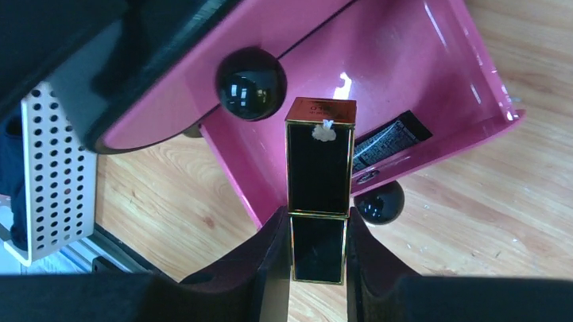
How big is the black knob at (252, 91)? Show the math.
Physical size ≈ 2.9 cm
Endpoints: (243, 48), (259, 119)
Size in pixels = sqrt((259 - 243)^2 + (119 - 48)^2) = 73 px
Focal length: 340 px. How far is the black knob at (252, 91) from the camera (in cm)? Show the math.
Distance from the camera = focal length * physical size / size in pixels = 340 * 2.9 / 73 = 13.5 cm
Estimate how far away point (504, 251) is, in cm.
26.4
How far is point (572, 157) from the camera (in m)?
0.231
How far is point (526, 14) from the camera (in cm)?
22.4
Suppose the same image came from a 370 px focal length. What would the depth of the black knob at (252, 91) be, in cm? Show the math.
Distance from the camera = focal length * physical size / size in pixels = 370 * 2.9 / 73 = 14.7 cm
